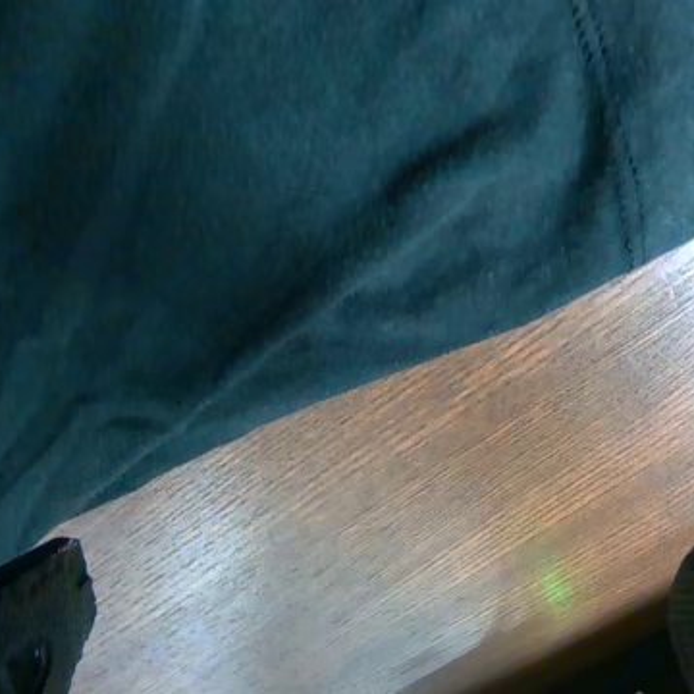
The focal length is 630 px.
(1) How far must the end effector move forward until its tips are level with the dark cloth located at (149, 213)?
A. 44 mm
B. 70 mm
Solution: B
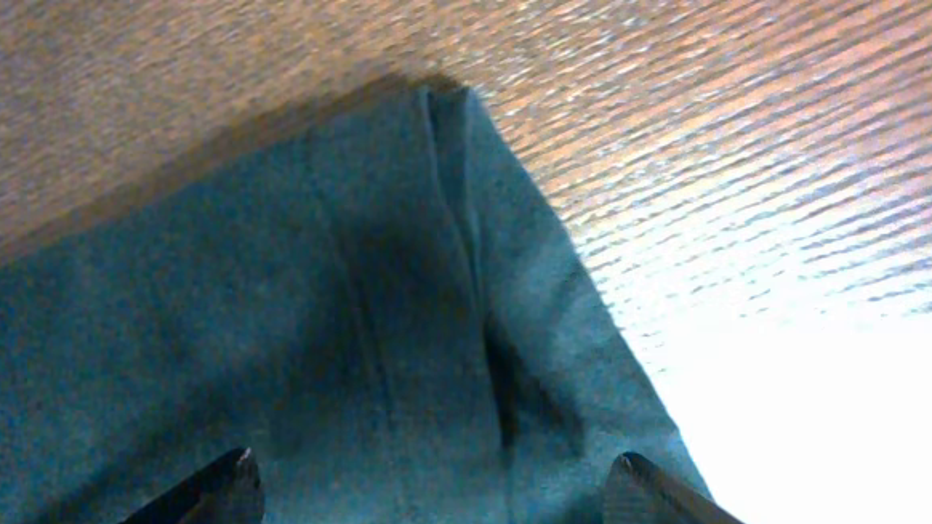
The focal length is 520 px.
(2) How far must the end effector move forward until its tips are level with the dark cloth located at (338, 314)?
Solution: 30 mm
